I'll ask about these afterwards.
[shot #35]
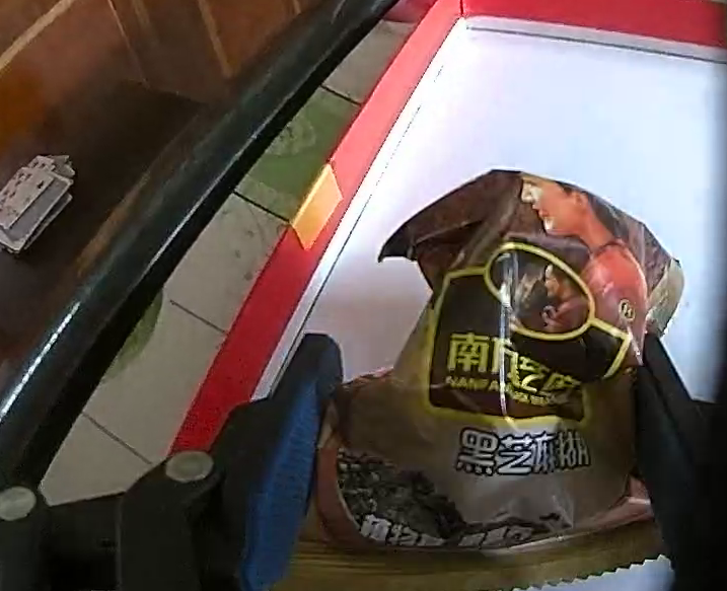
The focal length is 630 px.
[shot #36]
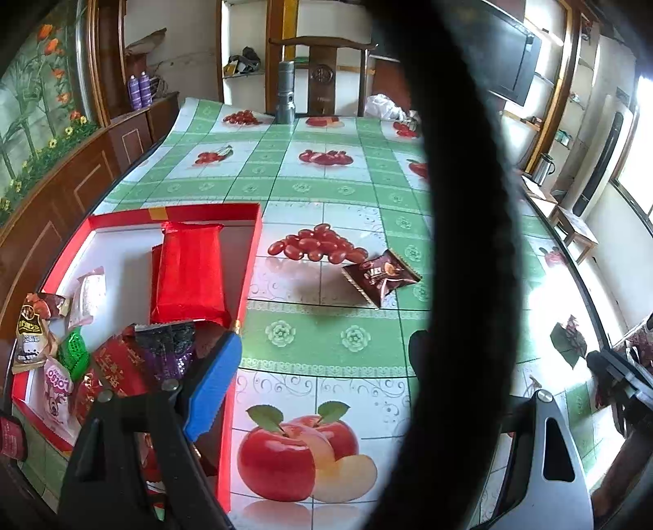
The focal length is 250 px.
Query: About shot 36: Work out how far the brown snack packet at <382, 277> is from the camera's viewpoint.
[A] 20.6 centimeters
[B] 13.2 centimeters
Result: A
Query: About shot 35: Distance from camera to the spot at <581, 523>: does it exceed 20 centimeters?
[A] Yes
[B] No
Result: B
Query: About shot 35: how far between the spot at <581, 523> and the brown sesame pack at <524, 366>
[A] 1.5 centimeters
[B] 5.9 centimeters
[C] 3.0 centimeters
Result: C
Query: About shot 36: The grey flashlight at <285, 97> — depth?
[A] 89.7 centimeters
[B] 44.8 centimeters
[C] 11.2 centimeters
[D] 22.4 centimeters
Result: B
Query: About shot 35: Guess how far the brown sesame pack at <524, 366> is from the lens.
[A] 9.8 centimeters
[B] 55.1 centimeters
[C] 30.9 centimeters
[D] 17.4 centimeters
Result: A
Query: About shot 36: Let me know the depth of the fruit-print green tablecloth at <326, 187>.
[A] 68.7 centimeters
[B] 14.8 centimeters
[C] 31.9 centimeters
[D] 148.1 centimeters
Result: C
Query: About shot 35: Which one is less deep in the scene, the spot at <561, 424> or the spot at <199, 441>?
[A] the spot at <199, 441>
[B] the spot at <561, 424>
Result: B
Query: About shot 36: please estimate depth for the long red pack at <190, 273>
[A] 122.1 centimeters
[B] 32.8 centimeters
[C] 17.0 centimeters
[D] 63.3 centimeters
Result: C
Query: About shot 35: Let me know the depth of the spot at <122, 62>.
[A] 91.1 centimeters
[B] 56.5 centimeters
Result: A
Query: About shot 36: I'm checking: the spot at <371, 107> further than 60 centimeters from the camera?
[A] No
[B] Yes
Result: B
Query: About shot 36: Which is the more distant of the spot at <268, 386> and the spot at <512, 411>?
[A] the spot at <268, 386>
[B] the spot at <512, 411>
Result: A
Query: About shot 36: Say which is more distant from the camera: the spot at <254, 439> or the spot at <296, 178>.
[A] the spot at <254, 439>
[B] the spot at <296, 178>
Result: B
